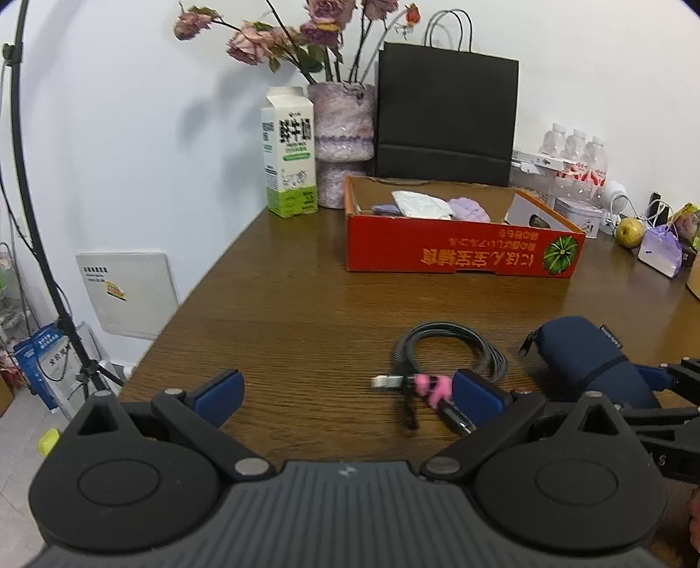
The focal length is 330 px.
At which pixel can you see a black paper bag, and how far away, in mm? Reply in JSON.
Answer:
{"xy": [444, 122], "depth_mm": 510}

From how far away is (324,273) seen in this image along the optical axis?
387 millimetres

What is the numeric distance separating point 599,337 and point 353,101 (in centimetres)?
50.4

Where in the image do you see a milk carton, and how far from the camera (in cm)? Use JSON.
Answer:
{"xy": [288, 150], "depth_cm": 50.6}

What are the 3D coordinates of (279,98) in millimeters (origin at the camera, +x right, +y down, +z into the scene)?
(-116, -323, 471)

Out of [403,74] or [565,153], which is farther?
[565,153]

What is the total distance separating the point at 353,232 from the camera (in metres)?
0.357

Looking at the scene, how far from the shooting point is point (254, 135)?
0.644 m

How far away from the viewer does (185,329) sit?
0.950ft

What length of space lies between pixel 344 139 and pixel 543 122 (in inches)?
18.31

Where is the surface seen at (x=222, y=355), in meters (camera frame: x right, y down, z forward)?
(-0.108, 0.055, 0.262)

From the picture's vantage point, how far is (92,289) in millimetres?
885

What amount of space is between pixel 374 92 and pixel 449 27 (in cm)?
25.2

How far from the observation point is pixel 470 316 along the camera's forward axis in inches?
12.39

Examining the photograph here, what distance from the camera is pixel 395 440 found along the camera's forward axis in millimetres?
196

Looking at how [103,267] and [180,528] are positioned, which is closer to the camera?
[180,528]

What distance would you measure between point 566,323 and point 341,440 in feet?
0.645

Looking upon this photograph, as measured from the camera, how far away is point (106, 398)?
0.243 feet

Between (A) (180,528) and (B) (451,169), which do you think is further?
(B) (451,169)
